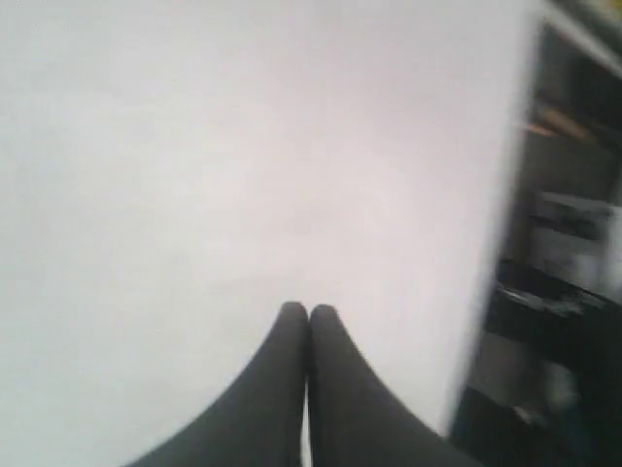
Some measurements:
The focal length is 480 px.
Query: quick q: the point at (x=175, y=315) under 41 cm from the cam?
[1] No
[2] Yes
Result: 2
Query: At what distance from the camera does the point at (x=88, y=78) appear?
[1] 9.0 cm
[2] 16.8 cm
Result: 2
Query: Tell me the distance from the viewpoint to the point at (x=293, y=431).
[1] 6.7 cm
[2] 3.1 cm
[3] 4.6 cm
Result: 1
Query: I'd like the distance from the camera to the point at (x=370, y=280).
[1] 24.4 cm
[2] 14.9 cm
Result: 1
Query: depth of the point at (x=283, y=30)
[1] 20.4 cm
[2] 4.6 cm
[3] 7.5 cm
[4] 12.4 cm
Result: 1
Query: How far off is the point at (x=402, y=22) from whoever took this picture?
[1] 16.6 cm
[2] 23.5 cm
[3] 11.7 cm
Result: 2
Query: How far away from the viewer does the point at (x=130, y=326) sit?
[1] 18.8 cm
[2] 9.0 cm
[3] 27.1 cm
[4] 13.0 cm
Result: 1
